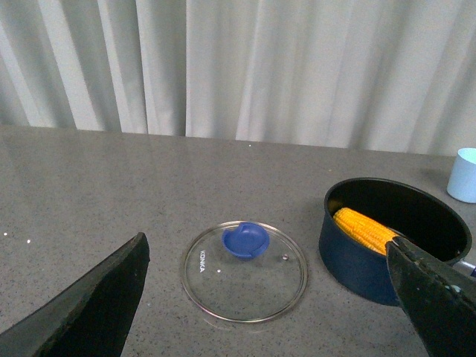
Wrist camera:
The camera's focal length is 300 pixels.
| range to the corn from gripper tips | 323 mm. |
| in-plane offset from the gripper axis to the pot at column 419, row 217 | Right by 252 mm and down by 185 mm. |
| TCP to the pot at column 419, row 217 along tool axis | 263 mm. |
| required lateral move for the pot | Right. |
